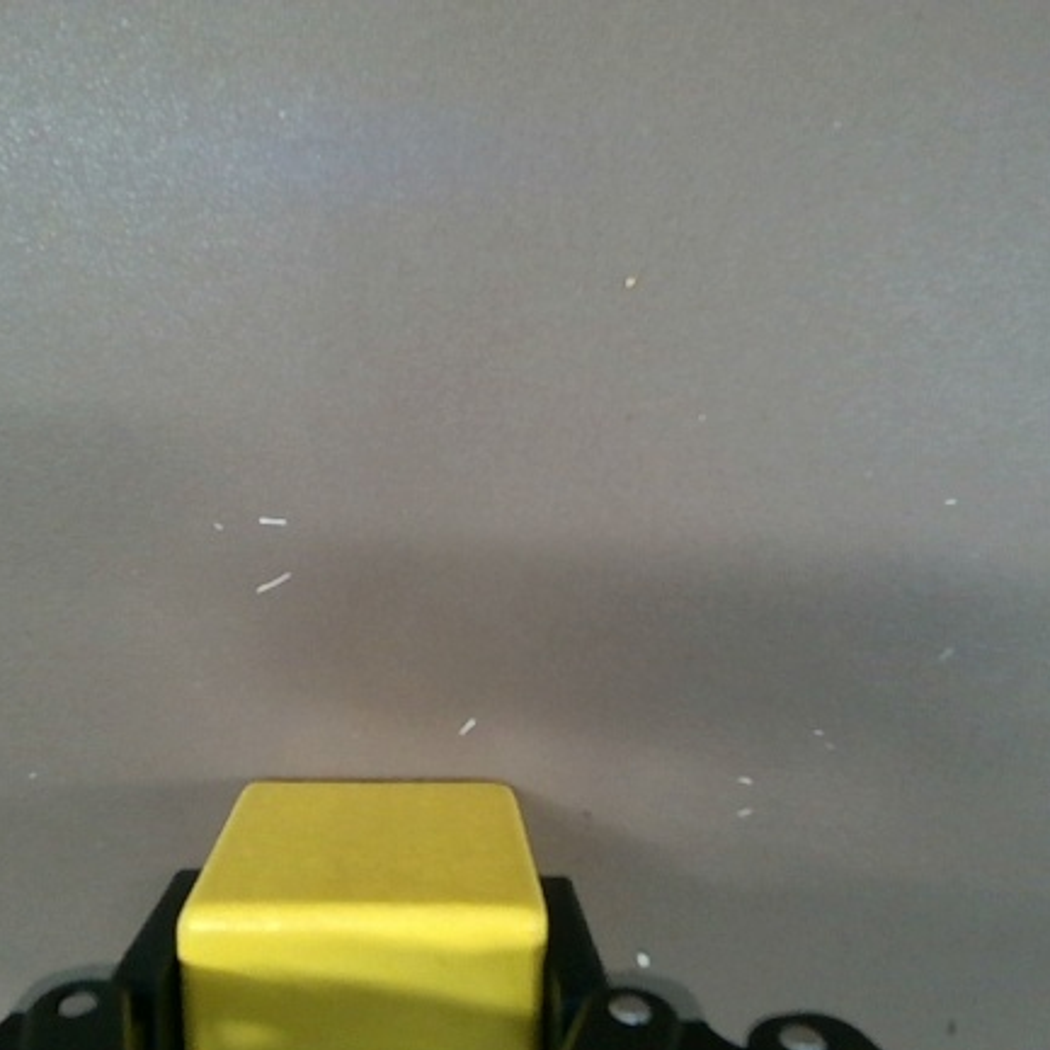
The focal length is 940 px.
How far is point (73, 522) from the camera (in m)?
0.16
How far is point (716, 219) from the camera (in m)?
0.15
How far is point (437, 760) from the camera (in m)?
0.17
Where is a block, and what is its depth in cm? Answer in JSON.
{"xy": [367, 937], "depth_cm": 12.9}
